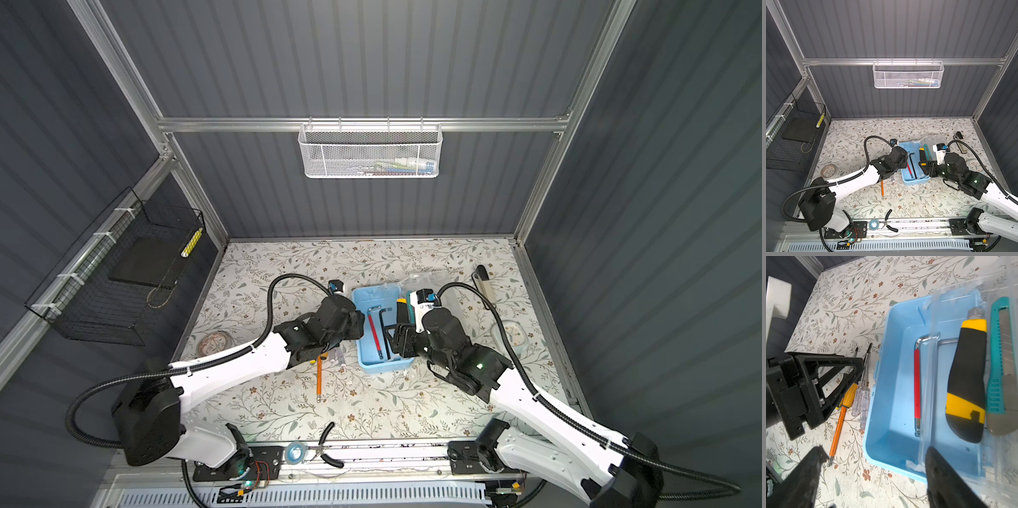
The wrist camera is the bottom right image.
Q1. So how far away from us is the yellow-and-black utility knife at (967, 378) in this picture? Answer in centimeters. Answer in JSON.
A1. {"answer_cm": 18.5}

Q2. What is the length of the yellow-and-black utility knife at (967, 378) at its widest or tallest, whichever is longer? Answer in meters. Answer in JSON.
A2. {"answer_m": 0.142}

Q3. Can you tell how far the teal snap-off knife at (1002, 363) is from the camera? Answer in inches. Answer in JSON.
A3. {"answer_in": 7.0}

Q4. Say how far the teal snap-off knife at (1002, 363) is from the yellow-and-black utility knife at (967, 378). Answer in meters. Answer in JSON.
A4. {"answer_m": 0.039}

